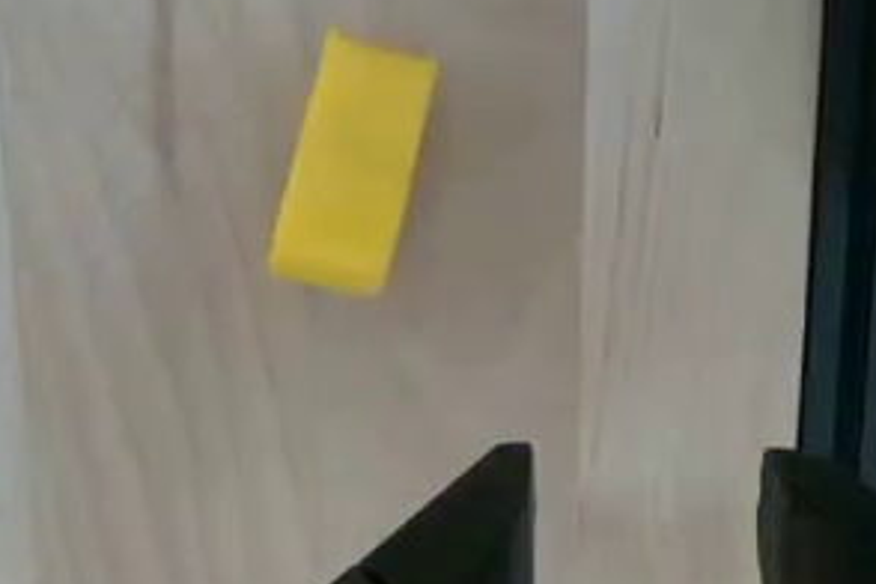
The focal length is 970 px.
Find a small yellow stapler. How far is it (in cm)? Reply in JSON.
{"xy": [359, 204], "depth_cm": 14.1}
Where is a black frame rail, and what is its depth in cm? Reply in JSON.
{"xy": [856, 210], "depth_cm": 18.1}
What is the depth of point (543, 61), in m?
0.17
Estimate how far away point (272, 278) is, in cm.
16.1
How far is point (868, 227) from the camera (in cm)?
18.2
